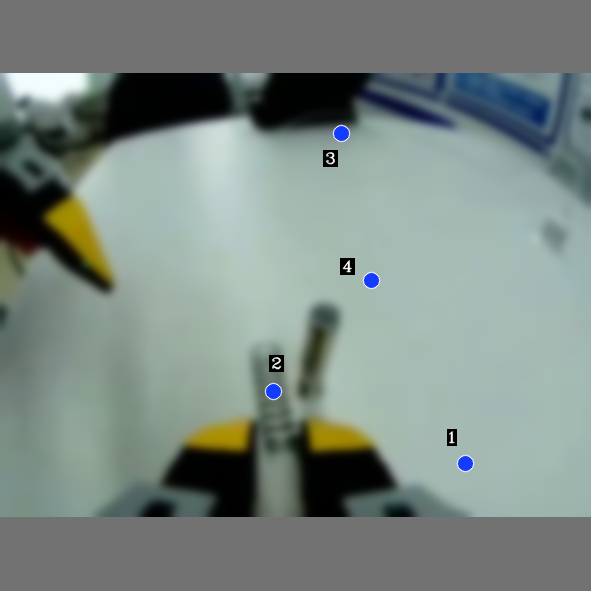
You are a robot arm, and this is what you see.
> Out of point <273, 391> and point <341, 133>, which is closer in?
point <273, 391>
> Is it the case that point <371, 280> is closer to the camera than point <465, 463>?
no
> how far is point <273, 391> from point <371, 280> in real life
4.1 inches
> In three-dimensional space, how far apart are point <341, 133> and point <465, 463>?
20.0 inches
